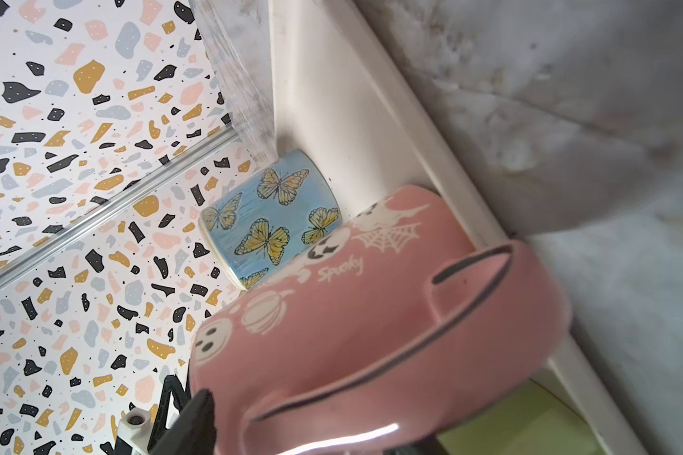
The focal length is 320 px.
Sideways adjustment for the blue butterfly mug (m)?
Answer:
left by 0.020
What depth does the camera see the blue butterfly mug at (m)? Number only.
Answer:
0.277
